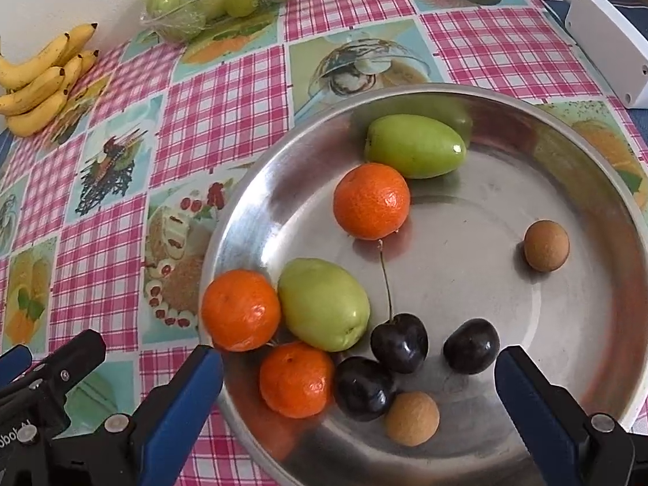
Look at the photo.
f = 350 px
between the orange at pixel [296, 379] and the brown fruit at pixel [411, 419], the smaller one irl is the brown fruit.
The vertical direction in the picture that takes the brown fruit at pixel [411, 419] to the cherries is up.
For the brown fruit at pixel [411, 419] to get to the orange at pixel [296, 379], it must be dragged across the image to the left.
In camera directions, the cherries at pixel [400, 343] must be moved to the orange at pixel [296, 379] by 47 mm to the left, 16 mm down and 6 mm back.
